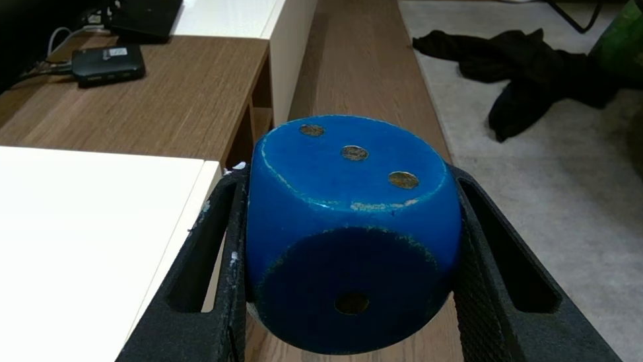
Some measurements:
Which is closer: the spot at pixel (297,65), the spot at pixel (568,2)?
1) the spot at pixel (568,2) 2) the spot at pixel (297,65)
2) the spot at pixel (297,65)
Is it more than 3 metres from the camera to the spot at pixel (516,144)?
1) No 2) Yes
1) No
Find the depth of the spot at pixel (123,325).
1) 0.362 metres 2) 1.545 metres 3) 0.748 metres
1) 0.362 metres
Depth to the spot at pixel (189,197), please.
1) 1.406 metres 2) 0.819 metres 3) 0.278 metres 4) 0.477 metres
4) 0.477 metres
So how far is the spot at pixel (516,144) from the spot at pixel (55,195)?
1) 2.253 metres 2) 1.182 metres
2) 1.182 metres
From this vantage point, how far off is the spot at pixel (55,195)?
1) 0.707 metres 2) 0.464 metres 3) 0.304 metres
2) 0.464 metres
